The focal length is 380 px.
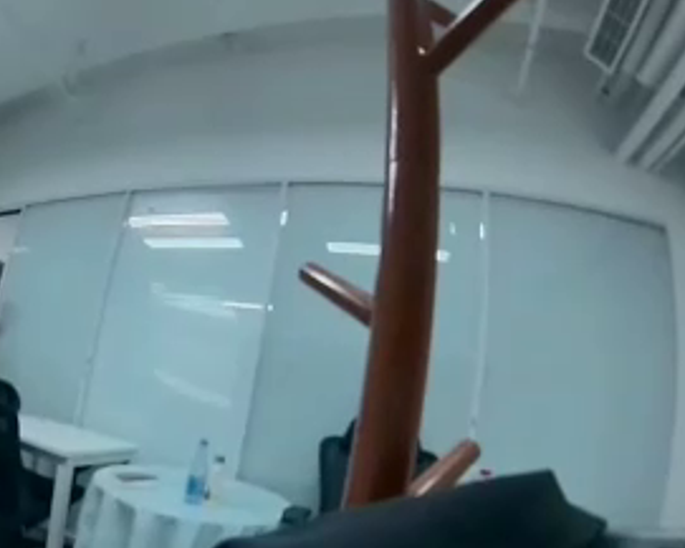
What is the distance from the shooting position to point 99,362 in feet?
6.296

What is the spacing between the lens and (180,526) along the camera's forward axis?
854mm

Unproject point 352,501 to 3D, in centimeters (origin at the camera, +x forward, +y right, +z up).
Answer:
(16.3, 1.0, -10.6)

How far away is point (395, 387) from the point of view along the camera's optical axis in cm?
18.0

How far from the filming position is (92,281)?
2140mm

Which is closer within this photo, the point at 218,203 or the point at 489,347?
the point at 489,347

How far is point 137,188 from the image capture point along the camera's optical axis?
7.801 ft

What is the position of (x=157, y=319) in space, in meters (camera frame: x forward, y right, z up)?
(2.006, -1.041, -0.226)

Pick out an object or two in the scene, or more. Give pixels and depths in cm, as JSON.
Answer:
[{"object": "rack", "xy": [408, 205], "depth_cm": 21.6}]

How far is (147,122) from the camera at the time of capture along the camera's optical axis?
2612 mm

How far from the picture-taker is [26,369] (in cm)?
192.4

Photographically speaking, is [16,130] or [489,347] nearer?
[489,347]

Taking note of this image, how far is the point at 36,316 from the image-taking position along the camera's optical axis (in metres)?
2.079

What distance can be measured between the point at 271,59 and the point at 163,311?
6.474ft

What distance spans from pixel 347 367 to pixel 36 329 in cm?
209.4

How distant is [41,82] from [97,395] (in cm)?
272.0

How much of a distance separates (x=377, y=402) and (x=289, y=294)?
1.878 m

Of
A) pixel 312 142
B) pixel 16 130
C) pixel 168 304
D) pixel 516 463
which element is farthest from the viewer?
pixel 16 130
